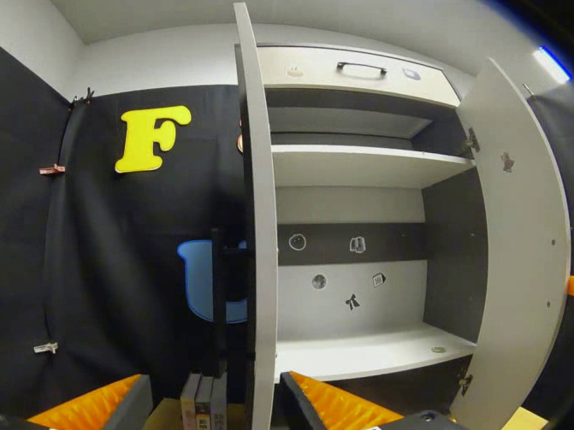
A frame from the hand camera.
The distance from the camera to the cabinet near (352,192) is 75.4 cm.
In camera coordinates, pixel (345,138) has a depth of 78.3 cm.
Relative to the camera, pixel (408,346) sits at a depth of 53.1 cm.
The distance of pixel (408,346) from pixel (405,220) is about 39.0 cm.
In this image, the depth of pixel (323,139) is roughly 78.2 cm.
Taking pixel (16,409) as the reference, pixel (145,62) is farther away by 80.7 cm.
